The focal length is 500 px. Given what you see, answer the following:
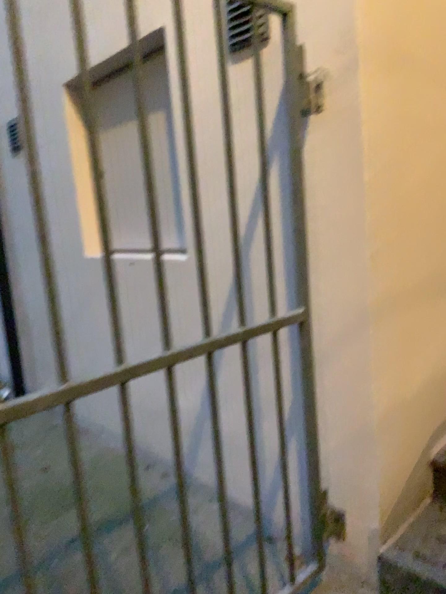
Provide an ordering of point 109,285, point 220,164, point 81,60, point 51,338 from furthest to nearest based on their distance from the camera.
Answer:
point 51,338 → point 81,60 → point 220,164 → point 109,285

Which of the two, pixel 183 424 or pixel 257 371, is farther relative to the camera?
pixel 183 424

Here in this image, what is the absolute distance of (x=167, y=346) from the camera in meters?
2.21

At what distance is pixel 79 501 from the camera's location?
159 cm

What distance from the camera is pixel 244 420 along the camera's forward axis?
1895 mm

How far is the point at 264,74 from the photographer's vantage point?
1473mm

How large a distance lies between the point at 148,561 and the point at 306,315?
1008 mm

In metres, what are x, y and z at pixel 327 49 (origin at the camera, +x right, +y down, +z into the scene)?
(0.28, -0.65, 1.35)

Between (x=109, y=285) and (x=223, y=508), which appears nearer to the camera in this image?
(x=109, y=285)

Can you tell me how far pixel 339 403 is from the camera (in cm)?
155

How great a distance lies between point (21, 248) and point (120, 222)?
1.21m

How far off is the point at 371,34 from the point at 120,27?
47.5 inches

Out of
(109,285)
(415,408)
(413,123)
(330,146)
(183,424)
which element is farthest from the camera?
(183,424)

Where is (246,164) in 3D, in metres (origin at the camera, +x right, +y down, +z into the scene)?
(0.08, -0.42, 1.66)

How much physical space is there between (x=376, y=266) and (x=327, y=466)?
677 mm

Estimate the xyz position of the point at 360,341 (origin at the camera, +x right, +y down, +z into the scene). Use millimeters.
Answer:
(400, 147, 1446)

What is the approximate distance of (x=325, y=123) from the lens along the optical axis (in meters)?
1.40

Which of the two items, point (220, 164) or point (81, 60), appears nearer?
point (220, 164)

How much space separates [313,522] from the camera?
1.73 metres

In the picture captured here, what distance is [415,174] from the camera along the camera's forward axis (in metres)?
1.50

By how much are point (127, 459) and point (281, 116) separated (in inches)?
40.5

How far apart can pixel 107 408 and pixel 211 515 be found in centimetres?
92

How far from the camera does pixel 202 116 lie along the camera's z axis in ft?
5.77
